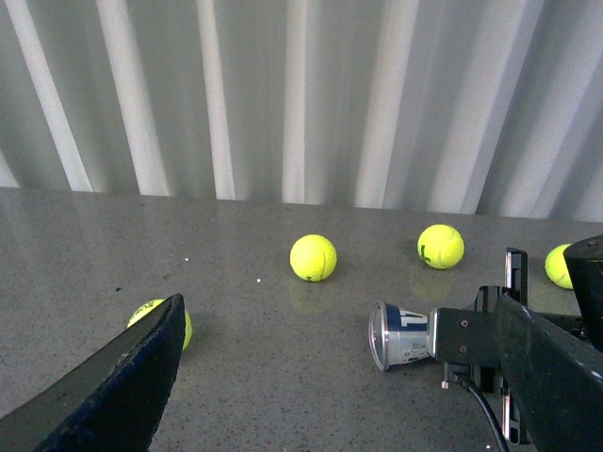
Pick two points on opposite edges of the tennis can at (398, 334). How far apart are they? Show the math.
Physical size ≈ 5.9 cm
Edge pixels: (397, 307), (400, 364)
Size in the image = √((400 - 397)² + (364 - 307)²) = 57 px
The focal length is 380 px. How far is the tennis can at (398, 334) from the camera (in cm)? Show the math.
Depth = focal length · physical size / size in the image = 380 · 5.9 / 57 = 39.3 cm
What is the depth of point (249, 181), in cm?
74.3
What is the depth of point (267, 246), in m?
0.63
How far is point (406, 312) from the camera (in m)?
0.41
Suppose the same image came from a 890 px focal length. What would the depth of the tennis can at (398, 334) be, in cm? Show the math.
Depth = focal length · physical size / size in the image = 890 · 5.9 / 57 = 92.1 cm
